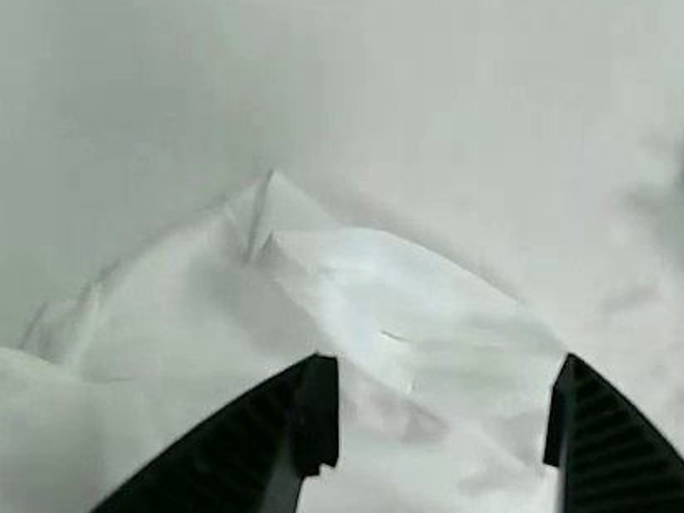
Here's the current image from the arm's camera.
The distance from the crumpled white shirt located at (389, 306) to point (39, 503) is 11.6 cm.
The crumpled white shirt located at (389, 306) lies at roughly 24.3 cm from the camera.
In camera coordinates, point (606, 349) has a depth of 22.9 cm.
